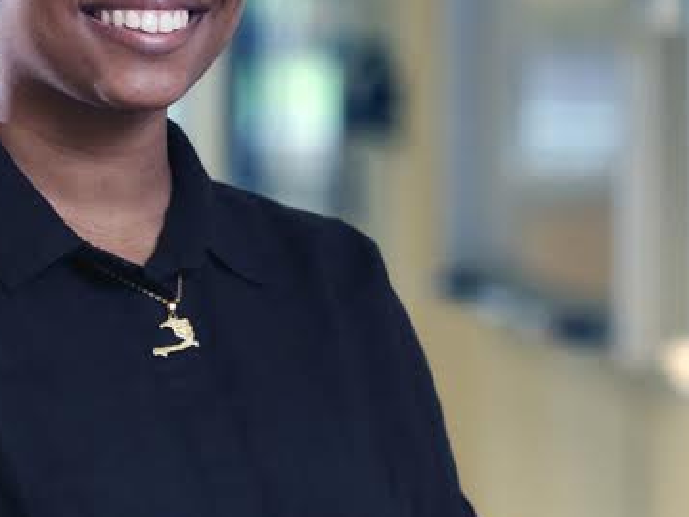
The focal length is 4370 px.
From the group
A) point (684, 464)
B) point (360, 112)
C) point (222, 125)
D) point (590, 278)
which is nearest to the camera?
point (684, 464)

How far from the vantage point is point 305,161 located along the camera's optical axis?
1422 centimetres

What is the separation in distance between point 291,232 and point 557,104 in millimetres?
6351

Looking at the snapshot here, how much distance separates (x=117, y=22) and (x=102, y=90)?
4 centimetres

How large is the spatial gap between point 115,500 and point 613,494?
17.5 feet

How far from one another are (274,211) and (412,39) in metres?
7.26

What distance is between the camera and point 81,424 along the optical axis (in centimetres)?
255

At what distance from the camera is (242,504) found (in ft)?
8.51

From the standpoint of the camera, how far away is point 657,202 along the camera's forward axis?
282 inches

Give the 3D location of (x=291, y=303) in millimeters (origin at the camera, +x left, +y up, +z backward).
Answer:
(33, -29, -2769)

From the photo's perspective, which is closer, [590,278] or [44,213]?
[44,213]

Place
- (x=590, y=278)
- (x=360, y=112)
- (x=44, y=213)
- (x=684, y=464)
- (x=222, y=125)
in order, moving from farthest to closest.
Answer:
(x=222, y=125), (x=360, y=112), (x=590, y=278), (x=684, y=464), (x=44, y=213)

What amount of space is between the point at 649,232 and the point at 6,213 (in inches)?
182

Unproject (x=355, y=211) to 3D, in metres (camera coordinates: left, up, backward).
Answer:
(-0.03, 0.12, -11.63)

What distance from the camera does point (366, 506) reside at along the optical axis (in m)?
2.69

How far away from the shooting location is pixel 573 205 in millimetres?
8976

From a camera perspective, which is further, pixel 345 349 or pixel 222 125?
pixel 222 125

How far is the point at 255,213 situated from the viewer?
9.28ft

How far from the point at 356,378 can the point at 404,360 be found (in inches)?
2.6

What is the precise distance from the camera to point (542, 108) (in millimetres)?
9342

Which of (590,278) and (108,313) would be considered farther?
(590,278)

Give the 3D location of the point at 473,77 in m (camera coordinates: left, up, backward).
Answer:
(-0.29, 0.40, -9.74)

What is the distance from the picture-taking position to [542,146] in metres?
9.34
